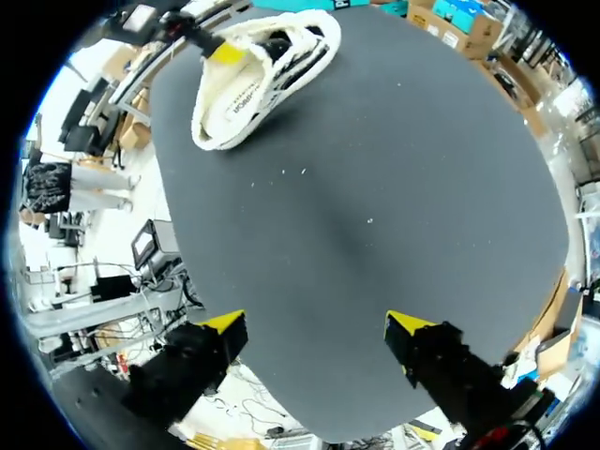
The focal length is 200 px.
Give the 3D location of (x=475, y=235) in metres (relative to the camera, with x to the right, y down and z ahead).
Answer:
(0.210, -0.005, 0.191)

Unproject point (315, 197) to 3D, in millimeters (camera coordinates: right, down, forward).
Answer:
(2, -48, 223)

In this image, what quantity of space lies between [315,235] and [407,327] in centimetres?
15.7

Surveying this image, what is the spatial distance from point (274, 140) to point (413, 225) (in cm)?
20.5

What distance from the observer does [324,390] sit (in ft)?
0.699

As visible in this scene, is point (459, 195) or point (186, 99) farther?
point (186, 99)

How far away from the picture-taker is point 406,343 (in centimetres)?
7.3

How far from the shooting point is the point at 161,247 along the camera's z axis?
78.6 cm

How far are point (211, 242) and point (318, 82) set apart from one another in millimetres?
283

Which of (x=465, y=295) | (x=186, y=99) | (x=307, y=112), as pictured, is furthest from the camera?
(x=186, y=99)

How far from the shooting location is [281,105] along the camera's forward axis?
0.235m

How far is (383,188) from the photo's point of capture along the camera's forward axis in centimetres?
21.1

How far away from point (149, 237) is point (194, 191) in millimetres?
846

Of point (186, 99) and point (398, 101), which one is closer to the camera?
point (398, 101)

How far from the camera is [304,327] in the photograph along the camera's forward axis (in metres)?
0.220

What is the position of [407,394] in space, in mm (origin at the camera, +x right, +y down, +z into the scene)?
(137, 226, 196)

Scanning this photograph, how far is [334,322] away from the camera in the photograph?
0.215 meters

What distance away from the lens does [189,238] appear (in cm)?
24.9

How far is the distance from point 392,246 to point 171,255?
1072 mm

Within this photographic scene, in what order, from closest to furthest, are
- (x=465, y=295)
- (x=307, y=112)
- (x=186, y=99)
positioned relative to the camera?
(x=465, y=295)
(x=307, y=112)
(x=186, y=99)

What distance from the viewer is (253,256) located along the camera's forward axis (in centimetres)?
23.1

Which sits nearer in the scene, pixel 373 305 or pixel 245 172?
pixel 373 305

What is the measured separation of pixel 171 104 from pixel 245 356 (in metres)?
0.536
